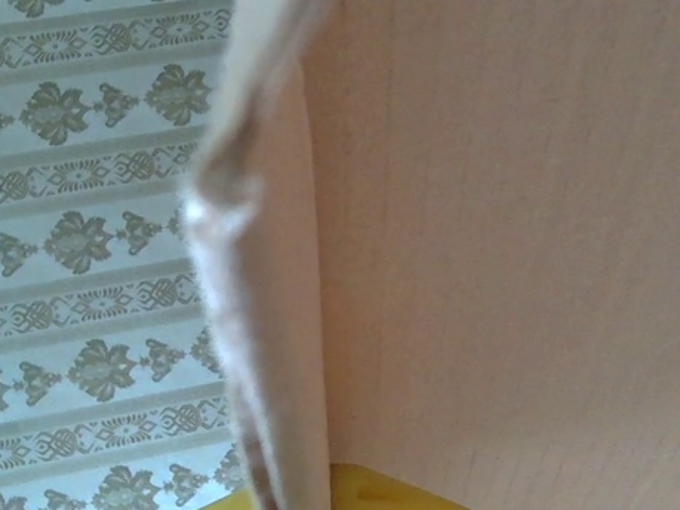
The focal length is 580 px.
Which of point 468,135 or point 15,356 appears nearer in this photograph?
point 468,135

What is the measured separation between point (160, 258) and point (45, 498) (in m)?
0.289

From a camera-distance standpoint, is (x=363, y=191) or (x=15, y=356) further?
(x=15, y=356)

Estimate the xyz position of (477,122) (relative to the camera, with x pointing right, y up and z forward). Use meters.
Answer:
(0.015, 0.015, 0.066)

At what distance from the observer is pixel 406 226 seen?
0.072 metres

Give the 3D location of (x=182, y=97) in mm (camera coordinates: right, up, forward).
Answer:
(-174, 174, 638)

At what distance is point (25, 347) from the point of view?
60.4 cm

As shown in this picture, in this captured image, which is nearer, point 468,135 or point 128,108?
point 468,135

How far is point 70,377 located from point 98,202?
192mm

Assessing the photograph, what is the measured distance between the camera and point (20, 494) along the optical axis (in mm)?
597

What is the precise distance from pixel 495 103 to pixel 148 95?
63.2cm

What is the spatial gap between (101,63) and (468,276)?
65.0cm

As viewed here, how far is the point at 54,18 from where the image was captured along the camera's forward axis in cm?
62.0

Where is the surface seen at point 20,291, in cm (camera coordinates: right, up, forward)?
(-34.5, -3.9, 60.6)

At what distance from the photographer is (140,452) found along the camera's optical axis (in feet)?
2.025

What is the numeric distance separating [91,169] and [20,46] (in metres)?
0.152

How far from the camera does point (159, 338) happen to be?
62.6 cm

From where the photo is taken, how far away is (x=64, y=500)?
60.4 centimetres

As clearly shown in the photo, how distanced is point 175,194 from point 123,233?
0.070 metres

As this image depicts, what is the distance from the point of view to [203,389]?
63.0 cm

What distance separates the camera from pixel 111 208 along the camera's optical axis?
623 millimetres
